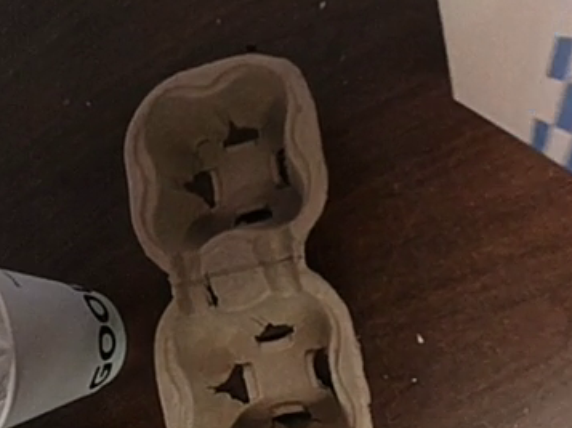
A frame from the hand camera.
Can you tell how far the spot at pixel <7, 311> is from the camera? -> ~21.5 centimetres
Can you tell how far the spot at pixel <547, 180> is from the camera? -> ~25.5 centimetres
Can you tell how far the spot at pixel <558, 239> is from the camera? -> ~24.9 centimetres
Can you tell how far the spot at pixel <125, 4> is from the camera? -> ~35.4 centimetres
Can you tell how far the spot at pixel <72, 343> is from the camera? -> ~26.0 centimetres
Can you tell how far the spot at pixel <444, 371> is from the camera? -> ~25.6 centimetres
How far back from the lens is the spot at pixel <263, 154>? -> ~30.1 centimetres
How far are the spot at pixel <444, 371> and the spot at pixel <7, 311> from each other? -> ~21.1 centimetres
